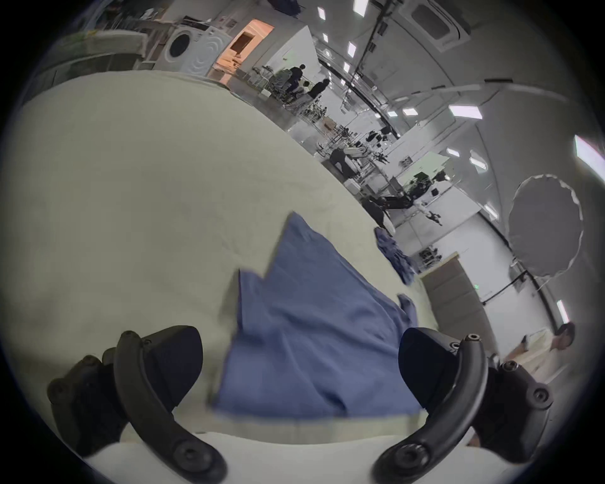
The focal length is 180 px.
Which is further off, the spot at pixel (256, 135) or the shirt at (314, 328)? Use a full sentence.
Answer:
Of the spot at pixel (256, 135) and the shirt at (314, 328), the camera is farther from the spot at pixel (256, 135).
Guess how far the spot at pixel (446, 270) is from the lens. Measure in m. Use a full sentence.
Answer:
Along the camera's viewing axis, the spot at pixel (446, 270) is 1.054 meters out.
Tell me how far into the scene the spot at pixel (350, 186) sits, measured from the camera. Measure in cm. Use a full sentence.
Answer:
Seen from the camera, the spot at pixel (350, 186) lies at a depth of 329.1 centimeters.
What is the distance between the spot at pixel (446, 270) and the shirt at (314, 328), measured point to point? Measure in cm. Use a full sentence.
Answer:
The distance of the spot at pixel (446, 270) from the shirt at (314, 328) is about 134.8 centimeters.
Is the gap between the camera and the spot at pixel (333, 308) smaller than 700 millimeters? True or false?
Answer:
True.
